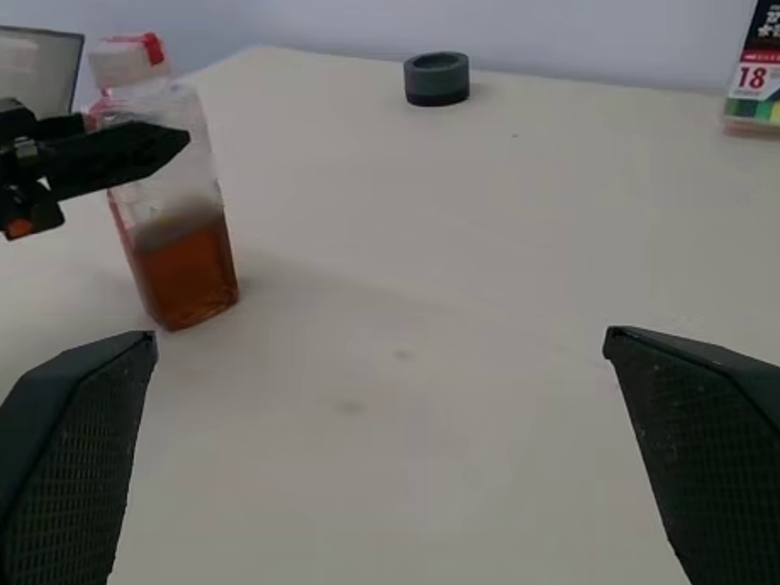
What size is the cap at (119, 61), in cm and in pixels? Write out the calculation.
Actual size ≈ 3.7 cm
Endpoints: (90, 67), (165, 52)
Size in pixels = √((165 − 90)² + (67 − 52)²) = 76 px
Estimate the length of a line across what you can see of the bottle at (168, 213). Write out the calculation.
Actual size ≈ 15.7 cm
Endpoints: (130, 37), (193, 324)
Size in pixels = √((193 − 130)² + (324 − 37)²) = 294 px
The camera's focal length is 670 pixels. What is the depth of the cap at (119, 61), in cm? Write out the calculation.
Depth = focal length × actual size / size in pixels = 670 × 3.7 / 76 = 32.6 cm
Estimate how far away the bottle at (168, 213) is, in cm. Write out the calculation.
Depth = focal length × actual size / size in pixels = 670 × 15.7 / 294 = 35.8 cm
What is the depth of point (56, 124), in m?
0.335
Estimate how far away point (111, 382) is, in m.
0.084
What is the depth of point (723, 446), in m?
0.075
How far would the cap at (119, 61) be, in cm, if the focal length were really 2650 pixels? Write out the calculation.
Depth = focal length × actual size / size in pixels = 2650 × 3.7 / 76 = 129.0 cm
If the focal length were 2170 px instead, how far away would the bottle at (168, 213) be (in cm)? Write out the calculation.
Depth = focal length × actual size / size in pixels = 2170 × 15.7 / 294 = 115.9 cm
